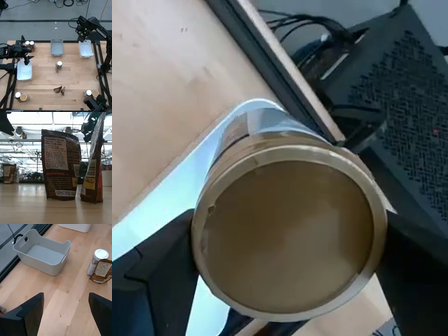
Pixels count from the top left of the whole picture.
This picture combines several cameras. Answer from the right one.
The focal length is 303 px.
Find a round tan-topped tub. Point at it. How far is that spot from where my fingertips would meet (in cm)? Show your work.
Where the fingertips would meet: at (283, 220), depth ≈ 10.9 cm
Round tan-topped tub: at (286, 229), depth ≈ 8.8 cm
Ahead = object depth − fingertip depth = 8.8 − 10.9 = -2.1 cm
Right of the fingertips ≈ -0.1 cm
Down from the fingertips ≈ -0.1 cm
Straight-line distance = √(ahead² + right² + down²) = √((-2.1)² + (-0.1)² + (-0.1)²) = 2.1 cm
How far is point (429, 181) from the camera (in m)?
0.69
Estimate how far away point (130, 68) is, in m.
0.27
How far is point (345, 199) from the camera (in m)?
0.09
